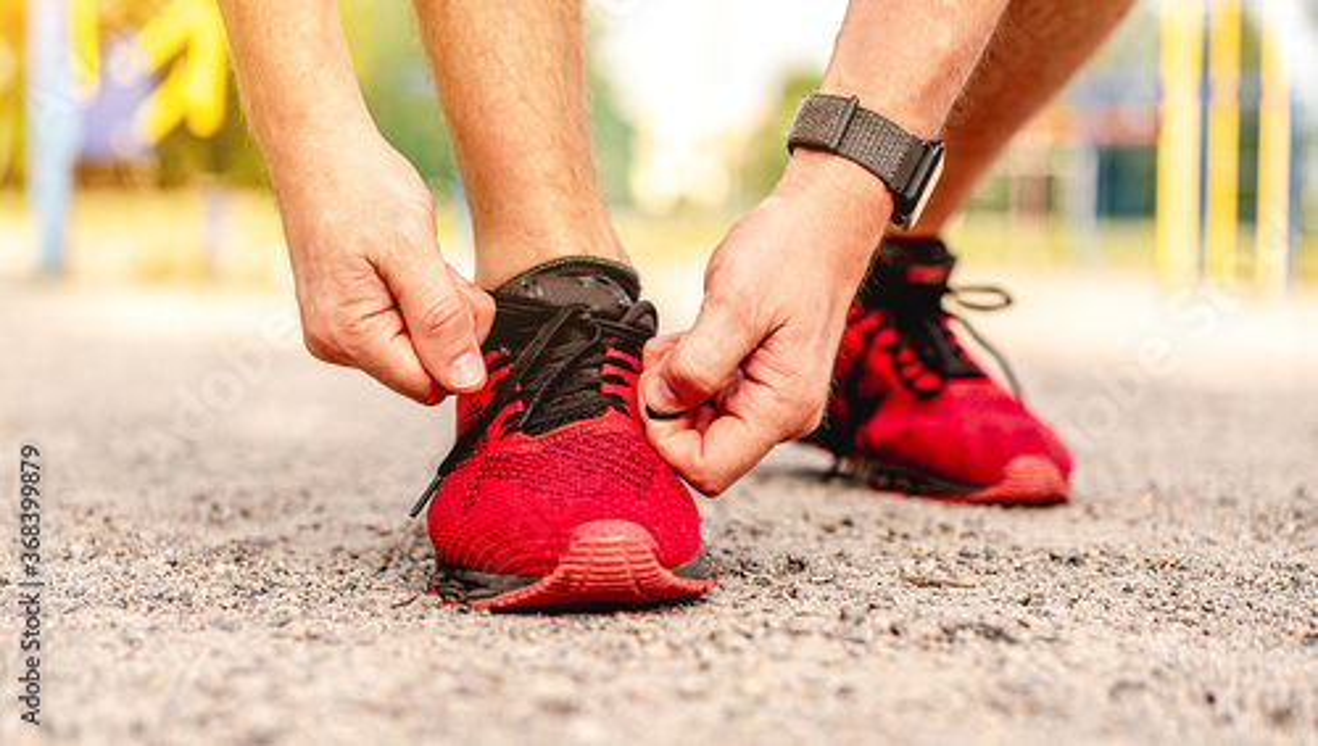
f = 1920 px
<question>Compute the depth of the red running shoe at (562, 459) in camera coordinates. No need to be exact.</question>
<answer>76 cm</answer>
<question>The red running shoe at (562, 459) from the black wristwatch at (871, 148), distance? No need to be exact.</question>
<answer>17 cm</answer>
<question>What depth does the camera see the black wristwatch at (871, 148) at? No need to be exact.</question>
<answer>77 cm</answer>
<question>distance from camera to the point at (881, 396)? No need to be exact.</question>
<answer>102 cm</answer>
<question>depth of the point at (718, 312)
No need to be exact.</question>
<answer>74 cm</answer>
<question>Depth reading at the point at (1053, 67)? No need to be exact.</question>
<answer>102 cm</answer>
